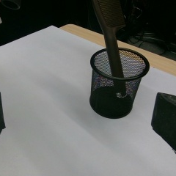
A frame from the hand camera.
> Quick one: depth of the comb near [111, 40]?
26.2 centimeters
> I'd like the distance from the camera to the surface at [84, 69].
40.8 centimeters
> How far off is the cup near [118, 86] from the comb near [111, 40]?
7.4 centimeters
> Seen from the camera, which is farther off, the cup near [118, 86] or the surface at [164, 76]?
the surface at [164, 76]
